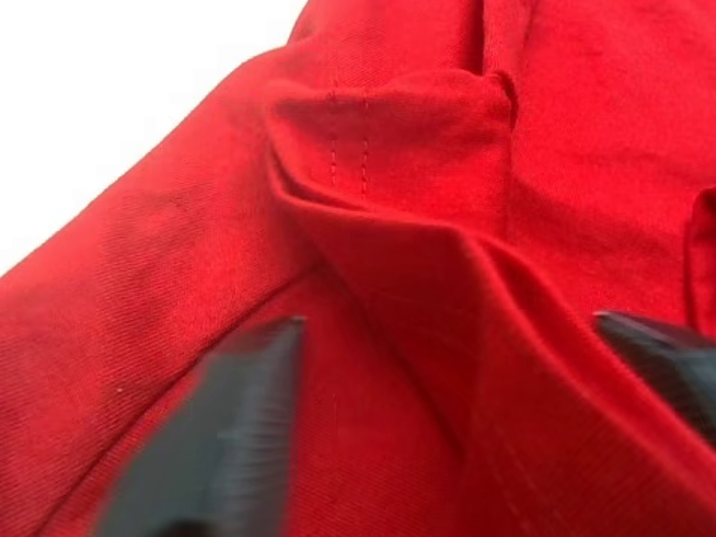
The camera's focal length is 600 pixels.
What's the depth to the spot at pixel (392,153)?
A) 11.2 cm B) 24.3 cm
A) 11.2 cm

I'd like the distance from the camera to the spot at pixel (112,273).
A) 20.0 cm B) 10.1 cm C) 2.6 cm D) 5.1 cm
B) 10.1 cm

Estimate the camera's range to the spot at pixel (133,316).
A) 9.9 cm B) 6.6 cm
A) 9.9 cm

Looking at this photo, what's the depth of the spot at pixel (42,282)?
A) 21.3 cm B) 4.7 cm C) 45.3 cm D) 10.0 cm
D) 10.0 cm

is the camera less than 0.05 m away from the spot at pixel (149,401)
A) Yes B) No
B) No

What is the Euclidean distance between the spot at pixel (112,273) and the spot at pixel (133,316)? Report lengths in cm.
0.8 cm

